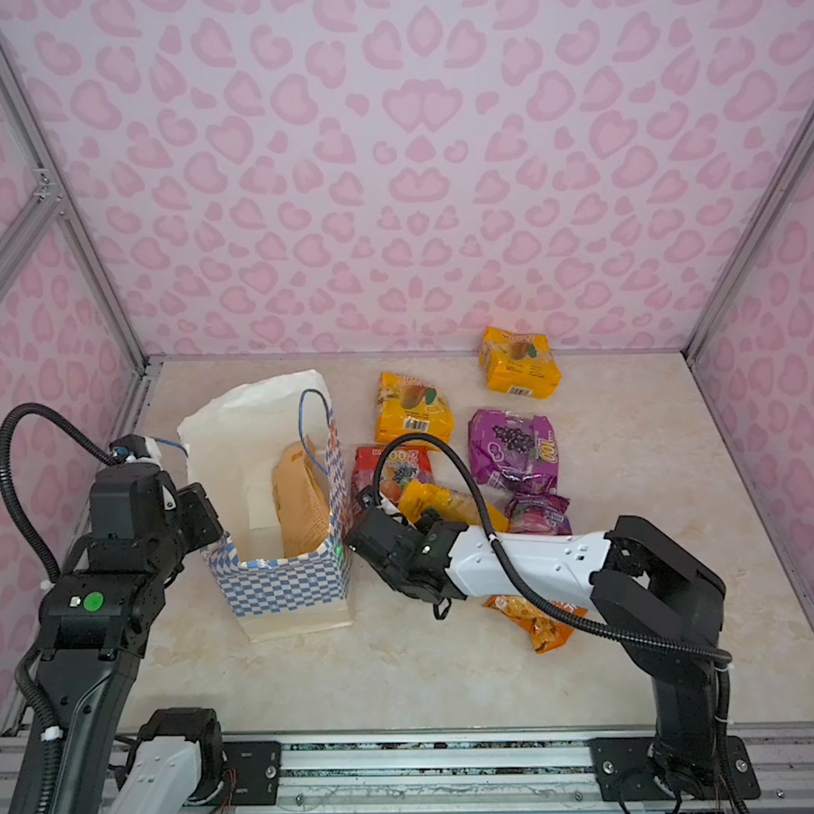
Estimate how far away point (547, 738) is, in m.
0.78
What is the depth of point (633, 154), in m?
0.94
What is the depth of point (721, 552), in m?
0.95
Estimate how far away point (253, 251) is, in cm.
106.6
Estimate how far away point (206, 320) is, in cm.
119.0
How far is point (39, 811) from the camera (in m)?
0.40
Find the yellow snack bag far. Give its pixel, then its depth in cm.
(512, 361), 110.7 cm
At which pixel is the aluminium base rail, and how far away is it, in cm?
(559, 784), 74.5 cm
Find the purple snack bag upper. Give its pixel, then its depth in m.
(514, 452), 0.999 m
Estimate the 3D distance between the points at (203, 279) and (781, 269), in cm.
104.2
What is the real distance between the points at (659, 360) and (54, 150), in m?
1.19
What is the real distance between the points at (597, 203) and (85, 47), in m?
0.82
